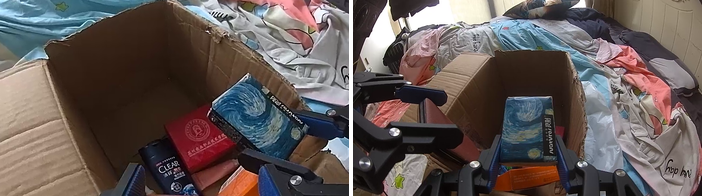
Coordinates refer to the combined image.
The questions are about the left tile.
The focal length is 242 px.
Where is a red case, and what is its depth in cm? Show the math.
Pixel: (199, 138)
Edges: (186, 114), (214, 163)
Size in the image = sqrt((214 - 186)^2 + (163 - 114)^2) = 56 px
Real size: about 7.3 cm
Depth = focal length * real size / size in the image = 242 * 7.3 / 56 = 31.5 cm
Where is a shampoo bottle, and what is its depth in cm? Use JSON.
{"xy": [170, 167], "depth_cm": 28.0}
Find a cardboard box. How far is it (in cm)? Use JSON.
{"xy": [61, 113], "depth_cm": 17.3}
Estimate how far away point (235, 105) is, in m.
0.16
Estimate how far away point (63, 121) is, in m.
0.17
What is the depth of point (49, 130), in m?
0.16
